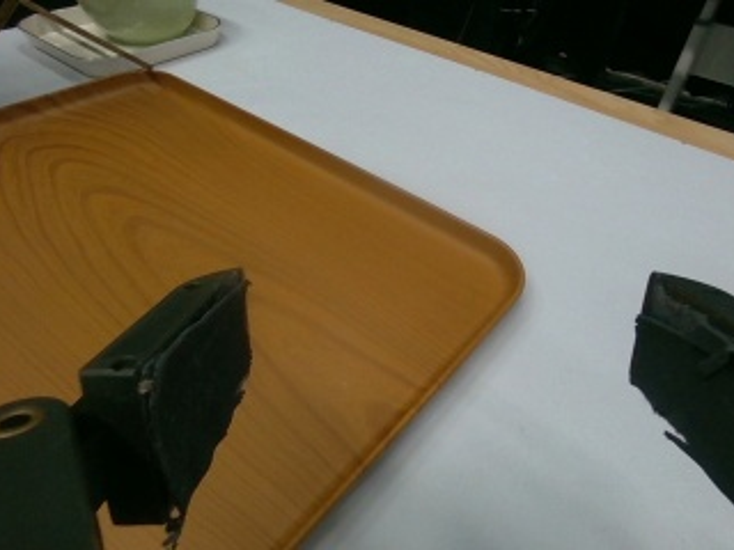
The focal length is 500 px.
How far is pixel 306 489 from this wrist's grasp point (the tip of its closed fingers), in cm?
11.1

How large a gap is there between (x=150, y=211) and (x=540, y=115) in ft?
1.023

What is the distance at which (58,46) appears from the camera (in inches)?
18.88

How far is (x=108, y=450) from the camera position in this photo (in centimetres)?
6.8

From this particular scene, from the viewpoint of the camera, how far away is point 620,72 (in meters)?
1.626

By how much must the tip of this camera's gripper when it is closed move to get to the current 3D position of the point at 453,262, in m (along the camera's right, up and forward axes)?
(0.034, 0.016, 0.164)

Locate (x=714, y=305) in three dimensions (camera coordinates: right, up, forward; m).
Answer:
(0.055, -0.005, 0.075)

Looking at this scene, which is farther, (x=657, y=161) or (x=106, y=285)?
(x=657, y=161)

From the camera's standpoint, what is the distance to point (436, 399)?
21.8cm

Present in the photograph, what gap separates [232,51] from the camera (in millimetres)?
495

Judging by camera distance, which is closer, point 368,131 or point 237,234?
point 237,234

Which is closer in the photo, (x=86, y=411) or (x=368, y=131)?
(x=86, y=411)

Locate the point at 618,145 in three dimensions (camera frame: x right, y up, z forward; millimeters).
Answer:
(197, 102, 381)

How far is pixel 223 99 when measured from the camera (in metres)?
0.392

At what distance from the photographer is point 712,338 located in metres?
0.071

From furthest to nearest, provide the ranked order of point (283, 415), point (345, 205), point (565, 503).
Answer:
point (345, 205) → point (283, 415) → point (565, 503)

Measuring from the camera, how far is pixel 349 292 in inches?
10.21

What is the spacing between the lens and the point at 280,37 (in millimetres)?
527

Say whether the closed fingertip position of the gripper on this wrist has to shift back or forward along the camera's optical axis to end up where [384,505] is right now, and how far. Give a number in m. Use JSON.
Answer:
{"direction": "forward", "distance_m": 0.074}

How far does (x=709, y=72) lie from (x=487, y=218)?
4.965 feet

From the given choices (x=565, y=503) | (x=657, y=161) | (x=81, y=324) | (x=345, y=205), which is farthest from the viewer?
(x=657, y=161)

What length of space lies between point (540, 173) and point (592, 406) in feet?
0.620

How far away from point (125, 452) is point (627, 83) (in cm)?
191.3

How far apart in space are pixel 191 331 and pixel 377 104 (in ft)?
1.240

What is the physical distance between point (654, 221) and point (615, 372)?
0.443 ft

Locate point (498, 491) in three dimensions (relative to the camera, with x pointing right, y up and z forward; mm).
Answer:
(51, -84, 190)

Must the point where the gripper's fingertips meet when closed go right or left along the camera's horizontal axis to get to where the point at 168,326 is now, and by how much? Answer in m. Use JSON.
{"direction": "left", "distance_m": 0.044}
